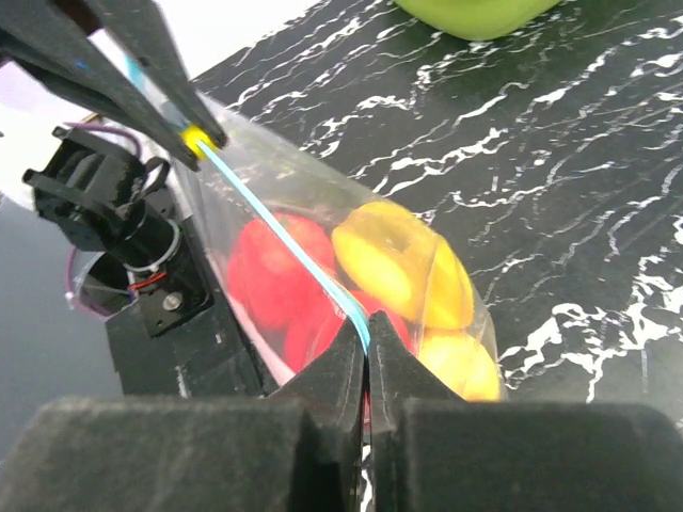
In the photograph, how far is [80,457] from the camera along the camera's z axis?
3.3 centimetres

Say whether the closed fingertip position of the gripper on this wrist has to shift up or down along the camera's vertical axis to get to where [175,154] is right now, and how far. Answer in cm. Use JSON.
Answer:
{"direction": "up", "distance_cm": 5.9}

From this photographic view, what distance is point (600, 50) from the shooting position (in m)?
0.454

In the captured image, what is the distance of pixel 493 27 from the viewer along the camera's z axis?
49.0cm

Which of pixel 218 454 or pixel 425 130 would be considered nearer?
pixel 218 454

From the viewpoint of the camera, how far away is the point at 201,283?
18.38 inches

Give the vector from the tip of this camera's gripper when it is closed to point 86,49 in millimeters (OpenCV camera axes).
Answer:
(-92, -88, 8)

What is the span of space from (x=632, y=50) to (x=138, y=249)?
20.57 inches

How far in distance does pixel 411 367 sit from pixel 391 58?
0.532 metres

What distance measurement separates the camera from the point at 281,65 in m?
0.622

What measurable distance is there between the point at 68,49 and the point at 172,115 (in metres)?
0.036

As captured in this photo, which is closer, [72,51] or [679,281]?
[72,51]

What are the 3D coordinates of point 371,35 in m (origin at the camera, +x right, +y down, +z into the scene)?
(0.040, -0.282, 0.592)

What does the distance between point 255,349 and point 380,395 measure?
0.354 meters

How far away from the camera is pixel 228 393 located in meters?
0.401

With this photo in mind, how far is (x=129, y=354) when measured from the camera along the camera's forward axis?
45.5 cm

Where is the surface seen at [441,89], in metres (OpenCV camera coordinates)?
(0.110, -0.183, 0.502)

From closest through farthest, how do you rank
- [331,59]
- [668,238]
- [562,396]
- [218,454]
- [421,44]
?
[218,454] → [562,396] → [668,238] → [421,44] → [331,59]

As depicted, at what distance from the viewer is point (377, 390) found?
0.278ft

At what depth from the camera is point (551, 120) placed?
431mm

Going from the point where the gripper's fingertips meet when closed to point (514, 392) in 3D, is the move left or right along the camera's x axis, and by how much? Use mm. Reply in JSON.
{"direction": "right", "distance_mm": 115}

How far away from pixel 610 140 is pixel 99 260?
1.777ft

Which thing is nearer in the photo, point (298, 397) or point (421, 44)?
point (298, 397)

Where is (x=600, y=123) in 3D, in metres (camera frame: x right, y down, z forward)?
(0.239, -0.123, 0.410)

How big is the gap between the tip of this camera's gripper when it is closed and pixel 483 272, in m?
0.252

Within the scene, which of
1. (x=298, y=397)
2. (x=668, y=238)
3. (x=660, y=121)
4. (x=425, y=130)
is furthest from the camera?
(x=425, y=130)

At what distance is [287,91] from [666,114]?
0.417m
